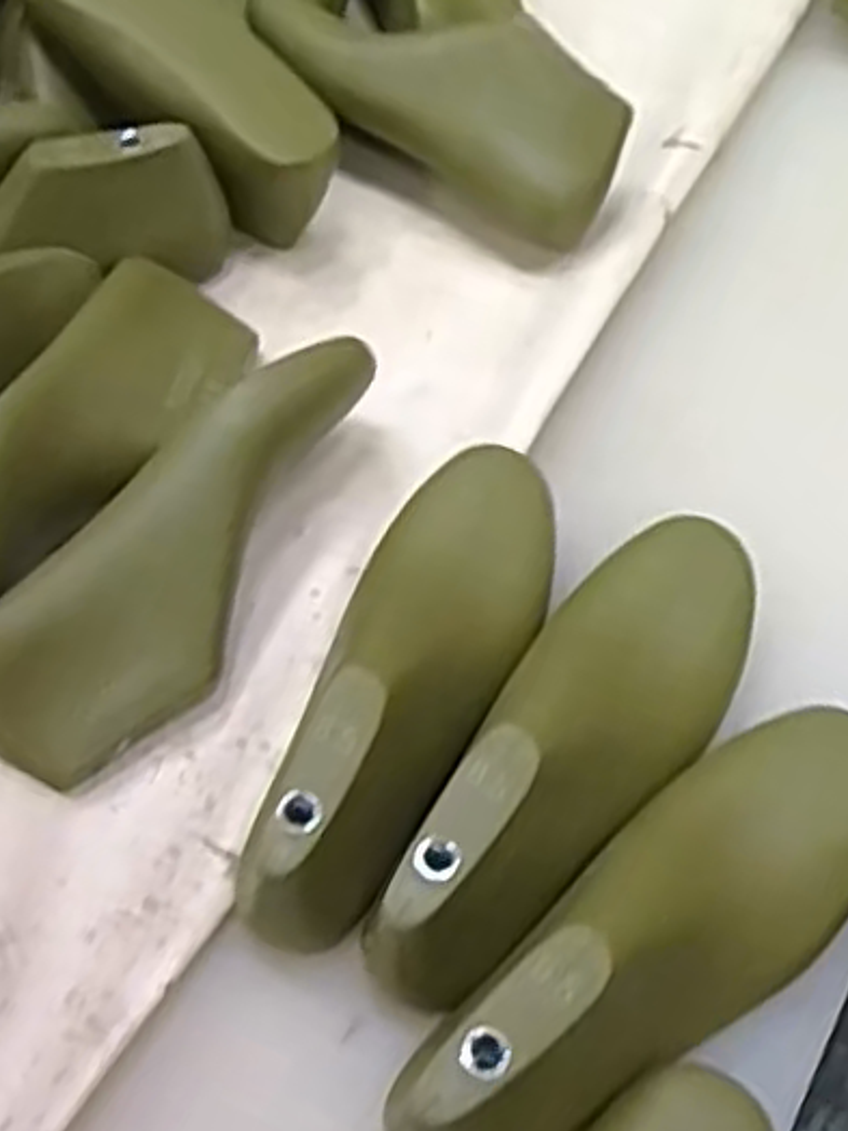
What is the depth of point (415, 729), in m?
0.509
